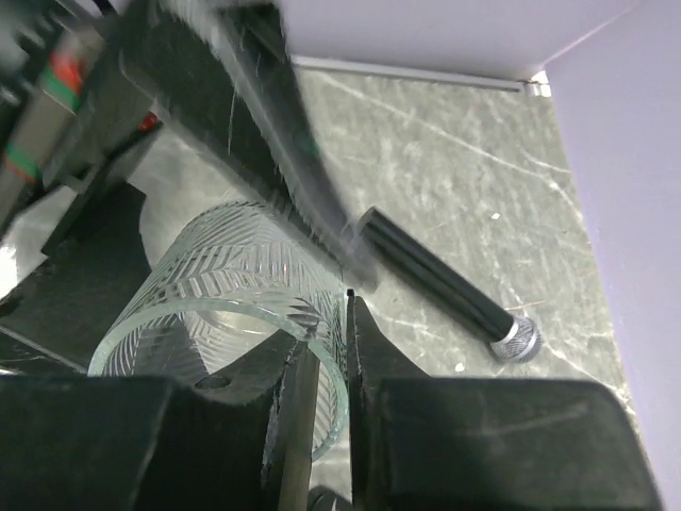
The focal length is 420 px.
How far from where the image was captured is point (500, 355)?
0.429 meters

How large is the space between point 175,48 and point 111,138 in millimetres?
50

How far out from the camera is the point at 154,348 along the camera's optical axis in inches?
5.58

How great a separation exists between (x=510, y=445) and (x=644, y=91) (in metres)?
0.631

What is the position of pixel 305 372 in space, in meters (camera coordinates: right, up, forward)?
(-0.009, -0.024, 0.086)

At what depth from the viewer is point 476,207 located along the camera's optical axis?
0.488 meters

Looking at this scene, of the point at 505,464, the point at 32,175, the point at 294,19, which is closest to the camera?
the point at 505,464

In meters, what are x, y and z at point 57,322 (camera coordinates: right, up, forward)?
(-0.098, -0.023, 0.139)

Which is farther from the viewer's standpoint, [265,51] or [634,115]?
[634,115]

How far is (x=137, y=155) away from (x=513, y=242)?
436 mm

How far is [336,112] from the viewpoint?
0.428 metres

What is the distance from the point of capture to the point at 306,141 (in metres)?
0.124

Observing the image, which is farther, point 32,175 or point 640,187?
point 640,187

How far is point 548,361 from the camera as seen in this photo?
49.0cm

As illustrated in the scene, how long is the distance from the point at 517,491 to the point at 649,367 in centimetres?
63.8

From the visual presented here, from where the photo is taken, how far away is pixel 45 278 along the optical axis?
146 mm

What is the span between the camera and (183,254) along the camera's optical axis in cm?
12.2

